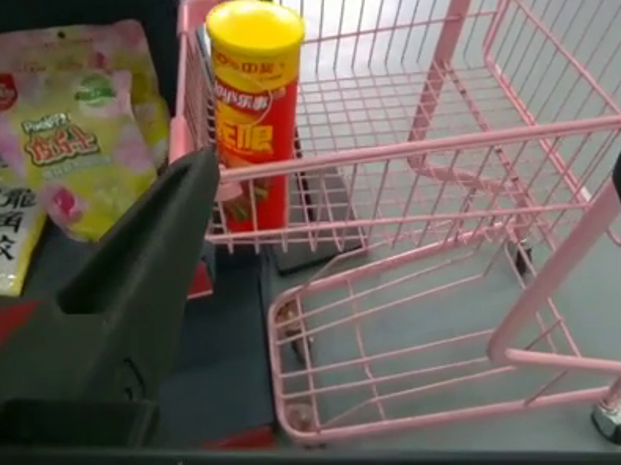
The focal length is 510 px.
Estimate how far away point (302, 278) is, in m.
1.178
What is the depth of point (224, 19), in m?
0.353
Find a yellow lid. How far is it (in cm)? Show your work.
Pixel: (255, 25)
Edge pixels: (208, 28), (304, 28)
Size in pixels = 304 - 208 = 96 px
True size: about 6.5 cm
Depth = focal length * true size / size in pixels = 510 * 6.5 / 96 = 34.5 cm
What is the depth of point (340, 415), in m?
0.923
